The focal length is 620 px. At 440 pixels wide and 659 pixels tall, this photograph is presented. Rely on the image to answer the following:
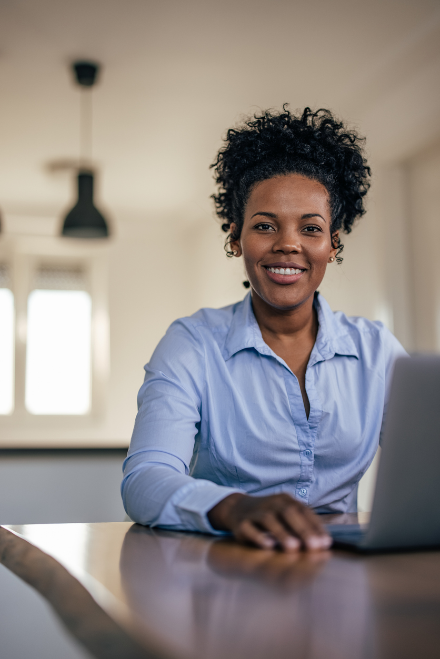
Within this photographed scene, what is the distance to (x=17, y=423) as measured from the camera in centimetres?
610

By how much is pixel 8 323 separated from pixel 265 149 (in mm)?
5151

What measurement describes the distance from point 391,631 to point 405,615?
4 centimetres

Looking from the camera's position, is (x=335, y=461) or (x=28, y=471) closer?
(x=335, y=461)

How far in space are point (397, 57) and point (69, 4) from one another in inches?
63.1

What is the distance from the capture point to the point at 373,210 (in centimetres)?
387

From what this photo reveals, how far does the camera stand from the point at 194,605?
498mm

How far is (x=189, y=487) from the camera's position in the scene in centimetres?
90

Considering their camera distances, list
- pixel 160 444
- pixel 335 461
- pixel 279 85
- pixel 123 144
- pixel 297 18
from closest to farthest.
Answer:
pixel 160 444, pixel 335 461, pixel 297 18, pixel 279 85, pixel 123 144

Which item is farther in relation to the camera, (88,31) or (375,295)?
(375,295)

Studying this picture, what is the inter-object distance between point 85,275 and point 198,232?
4.12ft

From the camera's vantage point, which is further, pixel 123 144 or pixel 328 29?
pixel 123 144

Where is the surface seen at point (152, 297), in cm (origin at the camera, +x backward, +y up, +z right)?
(-646, 33, -71)

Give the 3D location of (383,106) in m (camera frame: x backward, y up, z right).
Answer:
(-3.45, 1.24, 0.91)

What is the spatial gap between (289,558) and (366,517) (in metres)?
0.43

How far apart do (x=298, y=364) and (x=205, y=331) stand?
226 mm

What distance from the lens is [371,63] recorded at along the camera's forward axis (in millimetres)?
3211

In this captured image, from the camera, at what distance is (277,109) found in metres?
3.66

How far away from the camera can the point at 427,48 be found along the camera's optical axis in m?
2.98

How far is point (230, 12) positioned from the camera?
9.27ft

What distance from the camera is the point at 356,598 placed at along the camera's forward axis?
521 millimetres

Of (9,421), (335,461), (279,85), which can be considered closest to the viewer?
(335,461)

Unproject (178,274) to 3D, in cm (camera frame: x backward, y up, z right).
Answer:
(-659, 58, -44)
